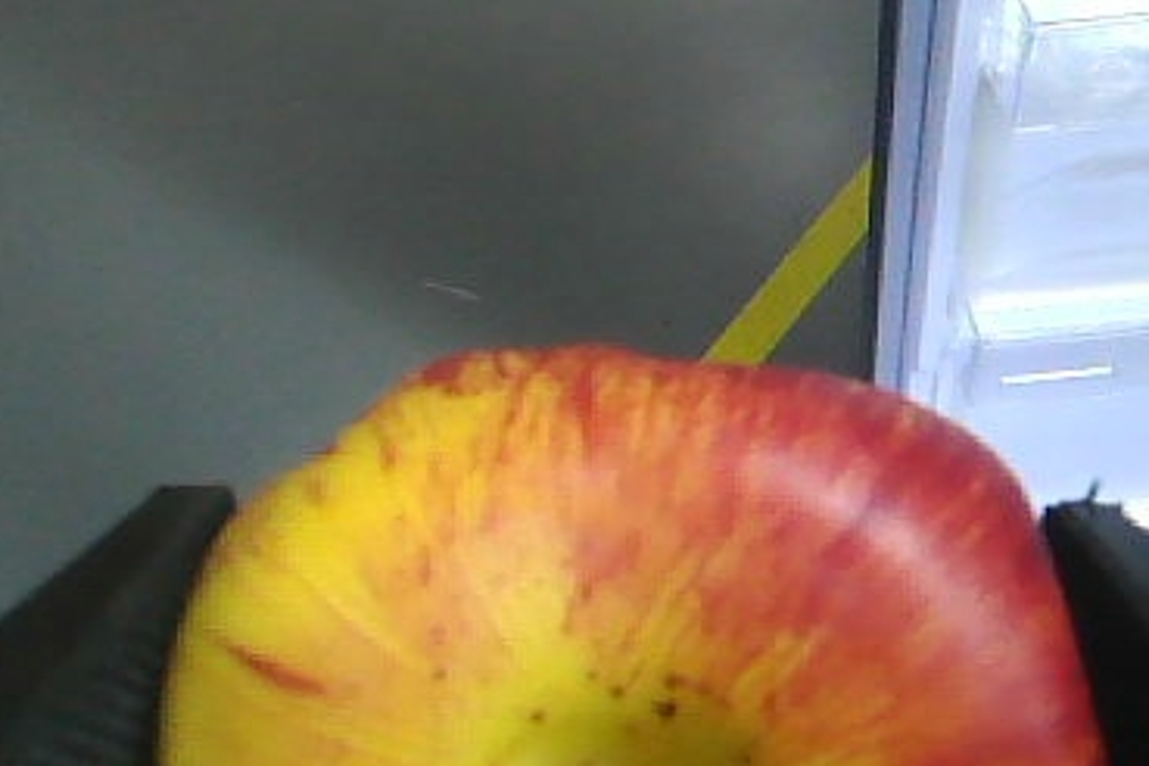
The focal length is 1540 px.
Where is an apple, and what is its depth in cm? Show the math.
Position in the image: (633, 683)
Opposite edges: (169, 683), (1085, 683)
Apparent span = 1085 − 169 = 916 px
Actual span ≈ 5.7 cm
Distance from the camera = focal length × actual span ÷ apparent span = 1540 × 5.7 ÷ 916 = 9.6 cm
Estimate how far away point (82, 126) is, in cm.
186.5
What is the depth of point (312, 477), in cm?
10.1
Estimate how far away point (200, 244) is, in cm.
172.6
